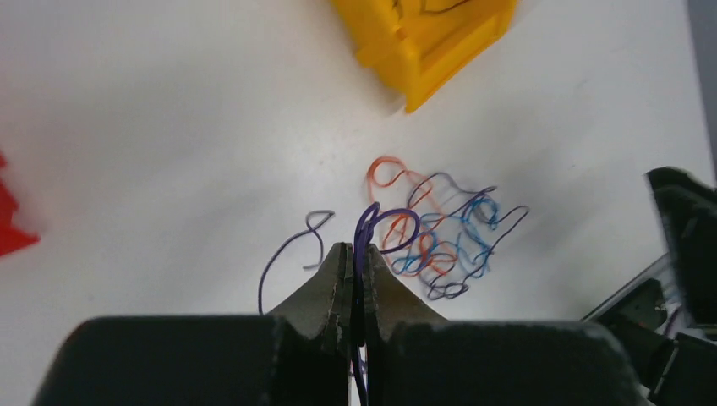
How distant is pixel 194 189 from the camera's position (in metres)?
0.276

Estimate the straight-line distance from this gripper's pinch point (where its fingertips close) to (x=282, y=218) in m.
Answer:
0.166

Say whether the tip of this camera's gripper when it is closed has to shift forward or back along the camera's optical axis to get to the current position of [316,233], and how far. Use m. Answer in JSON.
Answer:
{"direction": "forward", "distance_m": 0.164}

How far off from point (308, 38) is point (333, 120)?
2.61 inches

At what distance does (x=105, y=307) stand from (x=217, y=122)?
159 mm

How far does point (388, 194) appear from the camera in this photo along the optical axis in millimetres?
331

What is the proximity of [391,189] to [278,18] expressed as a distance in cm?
16.6

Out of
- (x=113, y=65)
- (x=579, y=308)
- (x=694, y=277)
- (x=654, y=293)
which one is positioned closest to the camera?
(x=694, y=277)

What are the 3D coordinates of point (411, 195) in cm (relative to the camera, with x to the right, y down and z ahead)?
(4.4, -1.0, 33.8)

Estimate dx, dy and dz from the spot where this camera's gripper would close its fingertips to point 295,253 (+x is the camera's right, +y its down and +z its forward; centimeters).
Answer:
(-5.6, 2.1, 16.0)

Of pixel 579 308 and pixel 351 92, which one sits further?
pixel 579 308

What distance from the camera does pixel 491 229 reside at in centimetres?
37.6

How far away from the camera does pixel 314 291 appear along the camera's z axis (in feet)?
0.306

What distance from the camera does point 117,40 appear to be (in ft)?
0.808

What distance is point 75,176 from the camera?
24.9cm

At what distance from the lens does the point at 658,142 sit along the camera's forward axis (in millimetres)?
442

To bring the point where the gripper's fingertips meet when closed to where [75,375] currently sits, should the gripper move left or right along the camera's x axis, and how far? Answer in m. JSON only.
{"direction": "left", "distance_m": 0.023}

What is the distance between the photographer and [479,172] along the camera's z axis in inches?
14.22

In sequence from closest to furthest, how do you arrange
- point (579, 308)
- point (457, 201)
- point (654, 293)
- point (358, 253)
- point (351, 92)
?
point (358, 253), point (351, 92), point (457, 201), point (579, 308), point (654, 293)

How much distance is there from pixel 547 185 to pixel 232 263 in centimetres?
32.6

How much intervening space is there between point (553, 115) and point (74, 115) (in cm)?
41.9

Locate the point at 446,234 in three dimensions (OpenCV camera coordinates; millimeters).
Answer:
(80, 27, 358)

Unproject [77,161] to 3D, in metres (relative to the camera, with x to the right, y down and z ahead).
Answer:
(-0.196, -0.031, 0.248)

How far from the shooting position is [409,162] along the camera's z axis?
334 mm

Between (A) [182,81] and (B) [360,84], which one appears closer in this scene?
(A) [182,81]

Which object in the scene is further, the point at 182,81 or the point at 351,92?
the point at 351,92

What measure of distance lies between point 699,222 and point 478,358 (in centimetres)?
25.2
